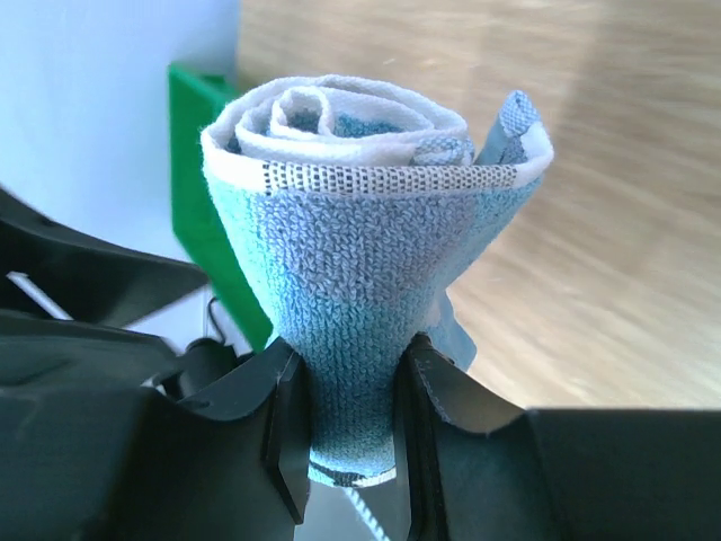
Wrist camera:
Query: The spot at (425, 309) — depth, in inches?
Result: 4.2 inches
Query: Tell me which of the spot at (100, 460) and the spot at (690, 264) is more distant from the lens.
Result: the spot at (690, 264)
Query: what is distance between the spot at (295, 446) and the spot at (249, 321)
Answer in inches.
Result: 17.0 inches
